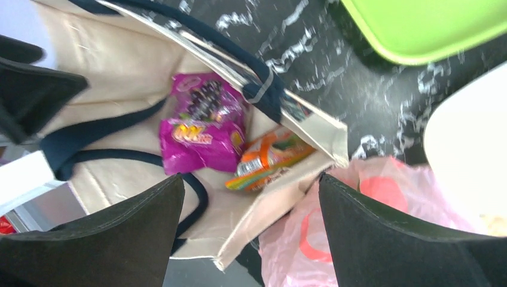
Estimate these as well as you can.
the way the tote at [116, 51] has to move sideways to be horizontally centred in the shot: right.
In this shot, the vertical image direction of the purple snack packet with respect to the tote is down.
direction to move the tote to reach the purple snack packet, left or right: right
